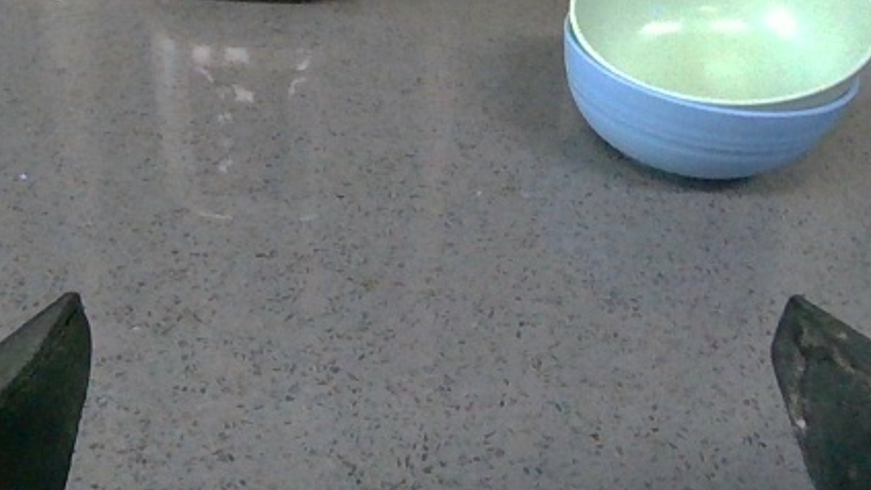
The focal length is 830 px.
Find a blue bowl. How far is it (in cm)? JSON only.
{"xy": [674, 134], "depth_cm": 35.3}
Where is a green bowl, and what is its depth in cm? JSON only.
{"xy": [721, 17], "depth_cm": 43.5}
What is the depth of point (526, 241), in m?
0.351
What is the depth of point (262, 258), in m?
0.336
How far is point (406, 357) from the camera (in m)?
0.294
